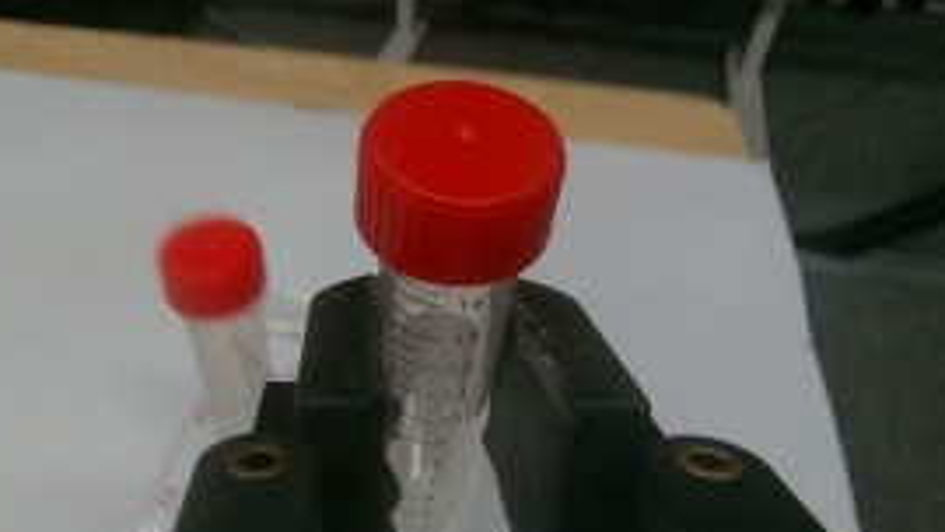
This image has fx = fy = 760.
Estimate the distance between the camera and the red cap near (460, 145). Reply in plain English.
As far as I can tell, the red cap near (460, 145) is 6.2 cm from the camera.
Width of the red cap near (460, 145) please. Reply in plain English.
From the image, the width of the red cap near (460, 145) is estimated at 1.7 cm.
